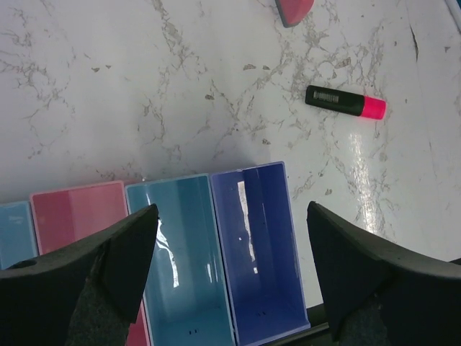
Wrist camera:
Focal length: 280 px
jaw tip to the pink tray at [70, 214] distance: 22.7 cm
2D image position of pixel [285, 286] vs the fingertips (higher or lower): lower
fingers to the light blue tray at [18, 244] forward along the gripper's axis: 4.5 cm
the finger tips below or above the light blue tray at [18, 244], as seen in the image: above
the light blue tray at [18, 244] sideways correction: left 21.8 cm
